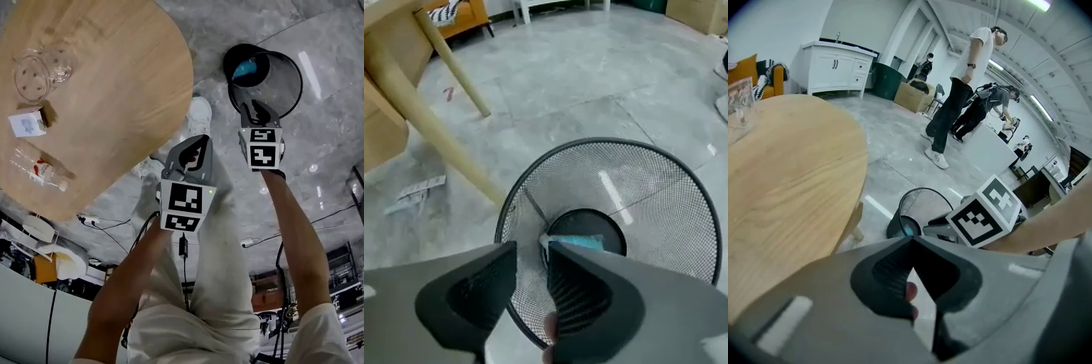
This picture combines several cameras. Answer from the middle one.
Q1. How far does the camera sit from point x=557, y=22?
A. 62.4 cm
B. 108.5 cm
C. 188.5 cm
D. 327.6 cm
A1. B

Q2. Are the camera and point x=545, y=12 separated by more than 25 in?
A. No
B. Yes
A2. B

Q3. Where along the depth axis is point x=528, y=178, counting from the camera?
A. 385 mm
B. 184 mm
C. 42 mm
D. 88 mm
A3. B

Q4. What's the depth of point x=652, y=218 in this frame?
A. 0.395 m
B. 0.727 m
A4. A

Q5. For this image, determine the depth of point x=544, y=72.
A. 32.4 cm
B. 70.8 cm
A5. B

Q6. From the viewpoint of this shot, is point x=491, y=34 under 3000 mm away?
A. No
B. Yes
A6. B

